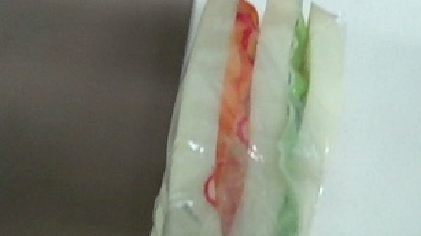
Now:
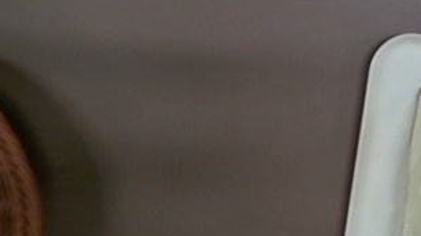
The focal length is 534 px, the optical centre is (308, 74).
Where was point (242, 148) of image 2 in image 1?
[18, 59]
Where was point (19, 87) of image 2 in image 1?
out of view
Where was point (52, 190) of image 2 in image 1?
out of view
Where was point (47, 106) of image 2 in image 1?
out of view
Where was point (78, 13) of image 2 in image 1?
out of view
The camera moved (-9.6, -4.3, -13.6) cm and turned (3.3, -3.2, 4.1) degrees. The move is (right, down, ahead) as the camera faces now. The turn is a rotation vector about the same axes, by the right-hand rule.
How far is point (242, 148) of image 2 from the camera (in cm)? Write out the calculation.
Same point in image 1: (18, 59)
Lens distortion: small
With the camera's turn undone = (18, 59) rotated by (-3.3, 3.2, -4.1) degrees = (56, 109)
Shift in x = 56 - 242 = -186 px
Pixels from centre = 56 - 308 = -252 px
Depth = (focal length · move right - pixels from centre · move ahead) / shift = (534 · (-9.6) - (-252) · (-13.6)) / (-186) = (-5126.4 - 3427.2) / (-186) = -8553.6 / (-186) = 46.0 cm
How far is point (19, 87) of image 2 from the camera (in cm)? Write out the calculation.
Same point in image 1: out of view, so can't triangulate
Depth by eye ≈ 45.9 cm
